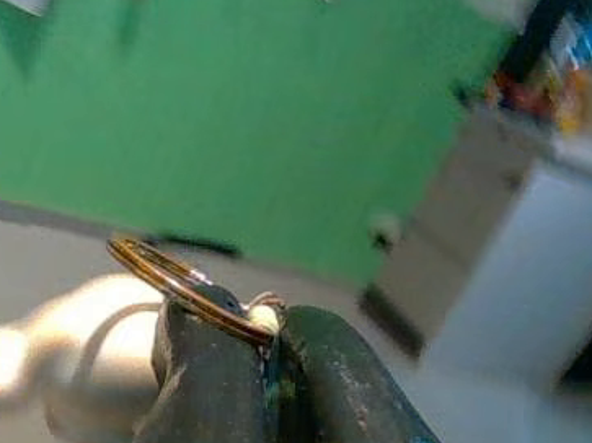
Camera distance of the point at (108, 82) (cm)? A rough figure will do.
61 cm.
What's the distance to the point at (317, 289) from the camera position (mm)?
830 mm.
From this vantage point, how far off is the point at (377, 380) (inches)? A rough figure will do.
3 in.
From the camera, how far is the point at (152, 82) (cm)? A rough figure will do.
63 cm.
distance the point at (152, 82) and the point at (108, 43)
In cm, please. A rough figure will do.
6 cm.
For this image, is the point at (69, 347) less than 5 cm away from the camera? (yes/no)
No.
